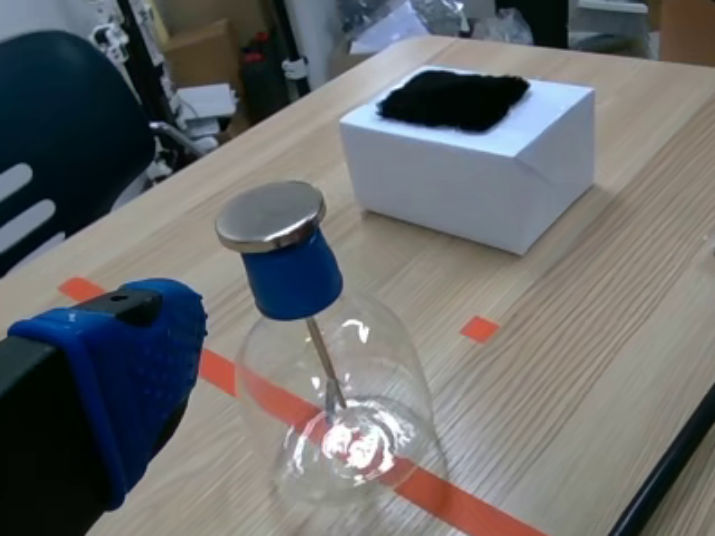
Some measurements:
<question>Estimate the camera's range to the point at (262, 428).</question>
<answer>The depth is 0.337 m.</answer>
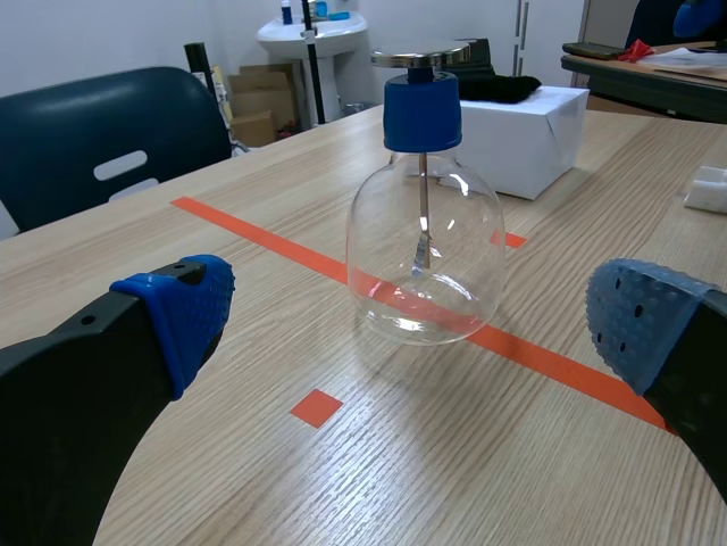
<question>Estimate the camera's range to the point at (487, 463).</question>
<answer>The depth is 0.198 m.</answer>
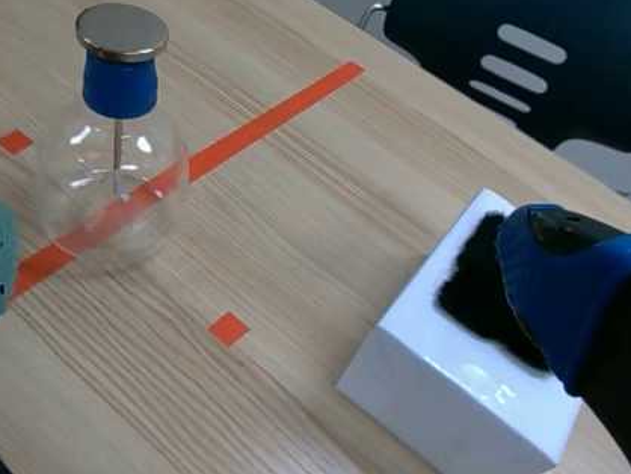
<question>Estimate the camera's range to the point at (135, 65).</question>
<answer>The depth is 0.299 m.</answer>
